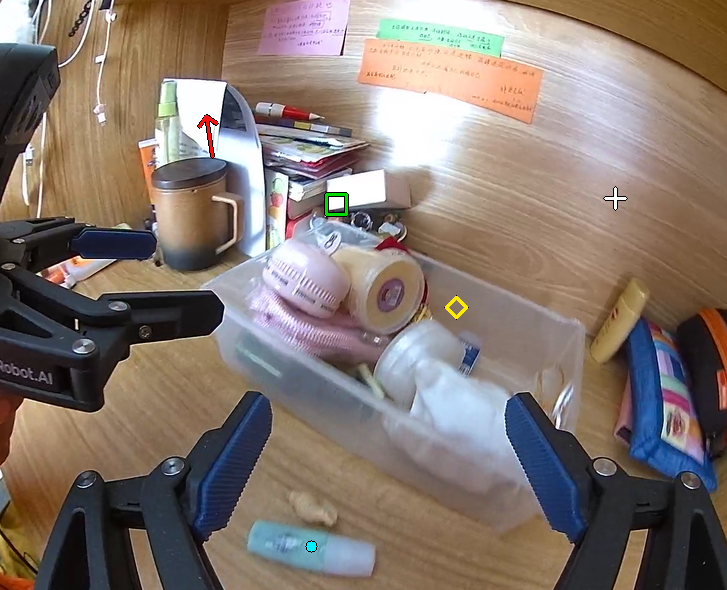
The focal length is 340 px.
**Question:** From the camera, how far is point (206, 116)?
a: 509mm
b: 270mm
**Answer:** b

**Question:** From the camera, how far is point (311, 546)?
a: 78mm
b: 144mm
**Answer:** b

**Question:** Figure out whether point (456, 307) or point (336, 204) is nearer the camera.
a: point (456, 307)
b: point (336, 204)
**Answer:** a

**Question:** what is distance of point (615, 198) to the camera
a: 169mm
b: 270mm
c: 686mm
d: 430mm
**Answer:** b

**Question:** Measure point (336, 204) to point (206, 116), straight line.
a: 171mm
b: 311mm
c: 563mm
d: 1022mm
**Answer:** a

